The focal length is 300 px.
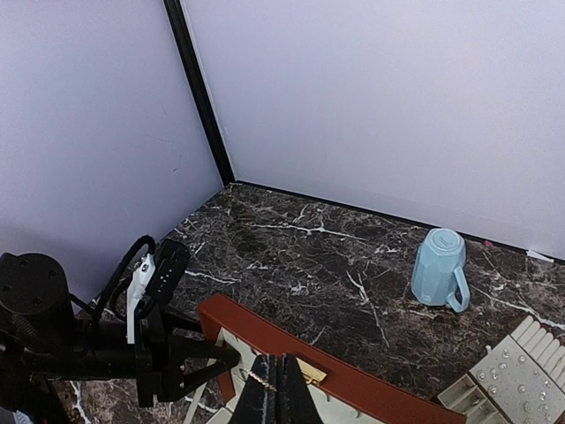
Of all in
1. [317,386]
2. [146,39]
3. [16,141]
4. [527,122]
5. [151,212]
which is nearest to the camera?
[317,386]

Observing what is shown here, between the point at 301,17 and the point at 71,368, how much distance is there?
0.637m

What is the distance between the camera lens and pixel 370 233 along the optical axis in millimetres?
597

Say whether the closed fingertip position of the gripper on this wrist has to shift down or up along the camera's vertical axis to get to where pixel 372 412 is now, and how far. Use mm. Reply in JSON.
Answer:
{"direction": "down", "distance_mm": 82}

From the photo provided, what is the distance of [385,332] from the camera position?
0.416 meters

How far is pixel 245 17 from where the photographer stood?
567mm

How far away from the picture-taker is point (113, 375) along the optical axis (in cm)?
21.6

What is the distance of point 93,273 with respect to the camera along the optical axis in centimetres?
64.9

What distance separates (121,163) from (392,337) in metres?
0.676

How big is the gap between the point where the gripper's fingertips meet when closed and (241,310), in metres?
0.166

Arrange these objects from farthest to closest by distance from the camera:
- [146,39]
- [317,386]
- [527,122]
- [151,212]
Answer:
[151,212], [146,39], [527,122], [317,386]

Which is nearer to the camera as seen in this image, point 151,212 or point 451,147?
point 451,147

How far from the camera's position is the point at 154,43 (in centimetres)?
64.0

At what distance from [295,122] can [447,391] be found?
0.598 meters

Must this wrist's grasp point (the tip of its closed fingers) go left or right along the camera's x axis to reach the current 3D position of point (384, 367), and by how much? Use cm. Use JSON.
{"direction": "right", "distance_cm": 15.6}

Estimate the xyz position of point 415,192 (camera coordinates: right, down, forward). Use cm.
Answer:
(29.2, -4.3, 57.9)

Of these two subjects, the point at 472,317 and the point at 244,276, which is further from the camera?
the point at 244,276

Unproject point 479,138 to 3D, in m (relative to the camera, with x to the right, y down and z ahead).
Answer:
(0.357, -0.130, 0.432)

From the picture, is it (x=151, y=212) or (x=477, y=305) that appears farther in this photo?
(x=151, y=212)

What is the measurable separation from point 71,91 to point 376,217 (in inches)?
28.54

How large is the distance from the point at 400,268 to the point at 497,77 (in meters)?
0.372

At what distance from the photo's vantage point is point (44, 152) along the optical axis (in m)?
0.503

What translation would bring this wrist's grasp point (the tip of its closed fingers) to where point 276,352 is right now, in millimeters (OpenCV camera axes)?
(2, 55, 121)

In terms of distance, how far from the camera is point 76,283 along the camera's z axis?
0.615 m

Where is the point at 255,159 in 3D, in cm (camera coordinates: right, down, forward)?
(-5.1, -14.8, 82.7)

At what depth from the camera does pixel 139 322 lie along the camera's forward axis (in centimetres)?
23.7

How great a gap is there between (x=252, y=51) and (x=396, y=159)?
1.288 feet
